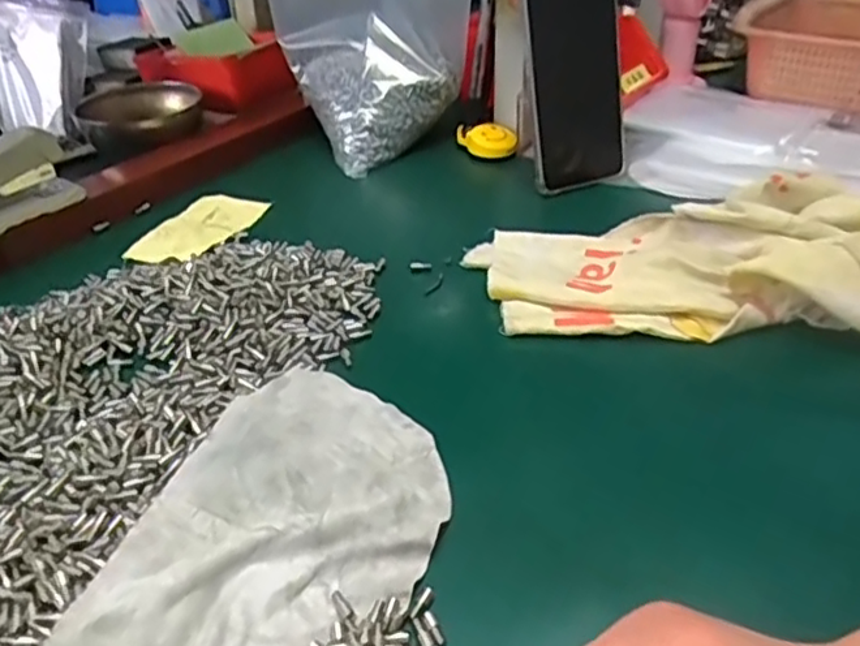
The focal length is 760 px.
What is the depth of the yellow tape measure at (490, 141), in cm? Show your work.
Endpoints: (456, 141), (517, 141)
Real size ≈ 5.4 cm
Apparent size = 517 - 456 = 61 px
Distance = focal length * real size / apparent size = 760 * 5.4 / 61 = 67.3 cm
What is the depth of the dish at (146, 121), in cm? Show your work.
Endpoints: (76, 123), (202, 98)
Real size ≈ 11.6 cm
Apparent size = sqrt((202 - 76)^2 + (123 - 98)^2) = 128 px
Distance = focal length * real size / apparent size = 760 * 11.6 / 128 = 68.9 cm
